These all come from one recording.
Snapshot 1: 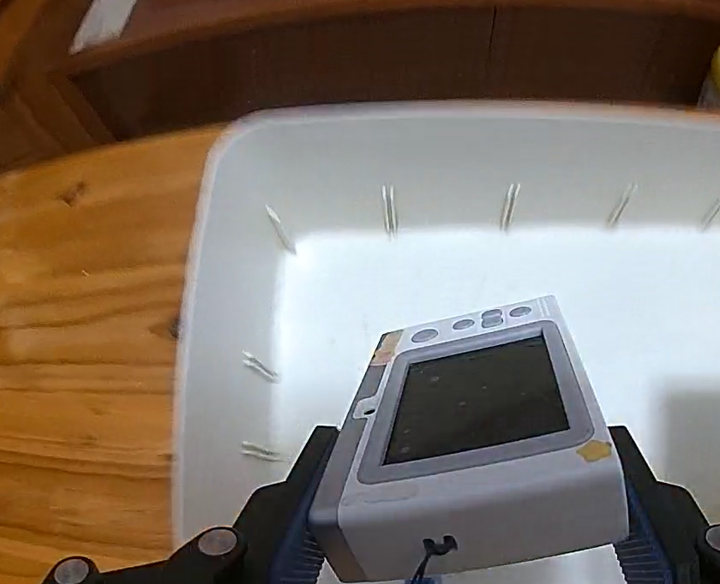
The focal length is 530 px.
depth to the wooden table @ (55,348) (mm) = 270
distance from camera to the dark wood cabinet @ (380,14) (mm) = 805
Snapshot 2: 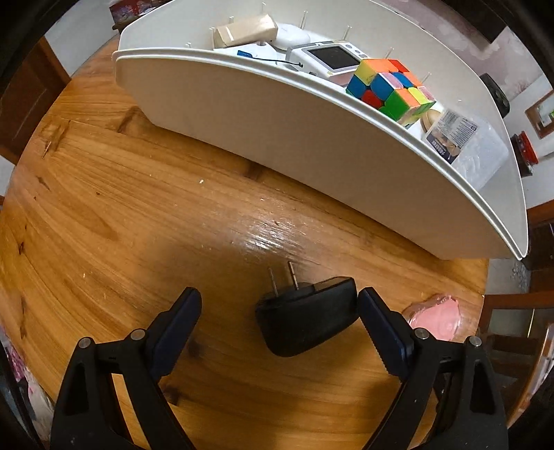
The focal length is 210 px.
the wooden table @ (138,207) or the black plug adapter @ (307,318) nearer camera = black plug adapter
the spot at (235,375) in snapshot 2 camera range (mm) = 111
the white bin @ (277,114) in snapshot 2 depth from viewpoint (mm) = 78
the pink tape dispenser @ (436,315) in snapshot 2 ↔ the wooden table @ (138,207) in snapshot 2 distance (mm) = 225
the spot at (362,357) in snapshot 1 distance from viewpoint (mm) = 244
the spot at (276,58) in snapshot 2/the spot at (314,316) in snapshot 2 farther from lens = spot at (276,58) in snapshot 2
